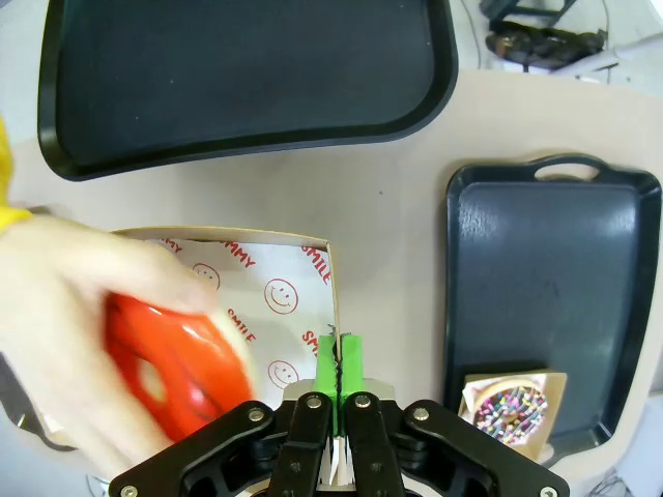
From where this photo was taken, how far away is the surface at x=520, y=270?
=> 37.6 centimeters
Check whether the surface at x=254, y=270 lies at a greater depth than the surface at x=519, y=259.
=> no
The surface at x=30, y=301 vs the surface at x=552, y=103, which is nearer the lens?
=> the surface at x=30, y=301
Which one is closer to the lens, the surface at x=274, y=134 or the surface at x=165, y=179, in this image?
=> the surface at x=274, y=134
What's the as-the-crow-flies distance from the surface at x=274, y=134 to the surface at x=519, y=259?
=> 28.7 centimeters
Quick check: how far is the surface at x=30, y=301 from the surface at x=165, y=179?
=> 29.3 centimeters
